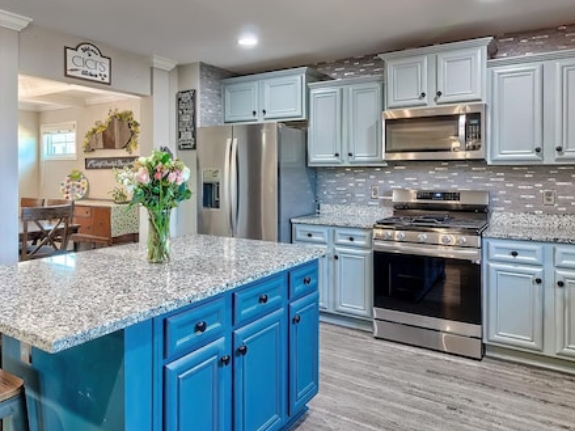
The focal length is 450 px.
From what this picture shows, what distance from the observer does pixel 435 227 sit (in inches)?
138

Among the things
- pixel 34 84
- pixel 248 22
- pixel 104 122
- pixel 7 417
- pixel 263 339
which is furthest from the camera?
pixel 104 122

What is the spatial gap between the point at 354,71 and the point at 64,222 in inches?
120

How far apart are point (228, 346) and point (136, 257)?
0.71 m

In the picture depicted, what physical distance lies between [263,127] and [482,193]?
1.91 meters

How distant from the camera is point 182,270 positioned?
1902mm

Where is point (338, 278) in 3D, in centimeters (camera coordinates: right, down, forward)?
(43, 54, 400)

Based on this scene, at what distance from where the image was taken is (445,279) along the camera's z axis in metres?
3.47

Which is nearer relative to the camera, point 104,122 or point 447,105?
point 447,105

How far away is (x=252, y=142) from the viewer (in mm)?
4080

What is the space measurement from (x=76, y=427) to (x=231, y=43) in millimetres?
3212

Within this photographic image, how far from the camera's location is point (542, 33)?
3.65 m

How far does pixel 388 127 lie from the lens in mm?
3907

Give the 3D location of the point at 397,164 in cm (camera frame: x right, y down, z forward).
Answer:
(100, -47, 425)

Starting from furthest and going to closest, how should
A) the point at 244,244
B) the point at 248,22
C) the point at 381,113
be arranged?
the point at 381,113 > the point at 248,22 > the point at 244,244

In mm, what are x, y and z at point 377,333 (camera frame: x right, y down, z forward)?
(715, 946, 3766)

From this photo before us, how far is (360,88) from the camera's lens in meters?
4.05

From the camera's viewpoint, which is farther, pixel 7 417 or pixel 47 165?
pixel 47 165

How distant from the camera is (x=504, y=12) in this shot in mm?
3243

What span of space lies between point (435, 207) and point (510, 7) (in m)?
1.62

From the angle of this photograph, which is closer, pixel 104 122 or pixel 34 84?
pixel 34 84

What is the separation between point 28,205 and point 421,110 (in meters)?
5.27

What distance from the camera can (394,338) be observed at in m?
3.70
